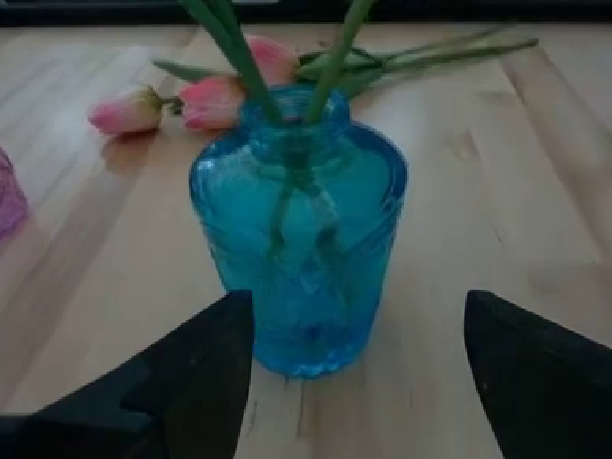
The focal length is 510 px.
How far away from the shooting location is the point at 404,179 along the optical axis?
0.159 meters

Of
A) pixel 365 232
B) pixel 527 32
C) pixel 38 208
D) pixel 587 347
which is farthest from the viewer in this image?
pixel 527 32

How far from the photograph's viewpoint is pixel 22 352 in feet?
0.684

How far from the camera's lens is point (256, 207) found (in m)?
0.148

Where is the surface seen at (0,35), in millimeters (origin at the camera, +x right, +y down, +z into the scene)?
(-314, -200, 529)

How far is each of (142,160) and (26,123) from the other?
11.3 cm

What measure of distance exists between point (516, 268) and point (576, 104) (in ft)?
0.624

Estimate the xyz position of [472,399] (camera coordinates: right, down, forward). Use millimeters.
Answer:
(60, 62, 183)

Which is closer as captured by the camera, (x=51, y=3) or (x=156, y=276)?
(x=156, y=276)

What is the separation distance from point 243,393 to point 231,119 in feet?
0.861

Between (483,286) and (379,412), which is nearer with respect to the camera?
(379,412)

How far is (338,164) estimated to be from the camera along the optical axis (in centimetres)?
15.1

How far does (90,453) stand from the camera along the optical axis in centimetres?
4.5

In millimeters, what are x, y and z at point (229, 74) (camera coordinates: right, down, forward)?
(-50, -102, 339)

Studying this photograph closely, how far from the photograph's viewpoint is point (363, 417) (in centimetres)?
18.0

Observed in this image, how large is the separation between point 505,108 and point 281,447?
29.0 cm

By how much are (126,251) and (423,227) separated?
5.87 inches

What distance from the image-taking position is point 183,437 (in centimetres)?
6.7

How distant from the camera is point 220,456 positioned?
0.272ft

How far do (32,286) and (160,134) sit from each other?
145mm

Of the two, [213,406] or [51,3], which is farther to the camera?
[51,3]

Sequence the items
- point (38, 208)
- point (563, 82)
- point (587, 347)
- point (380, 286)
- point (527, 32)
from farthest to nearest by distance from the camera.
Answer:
point (527, 32), point (563, 82), point (38, 208), point (380, 286), point (587, 347)

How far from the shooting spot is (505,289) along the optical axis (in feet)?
0.734
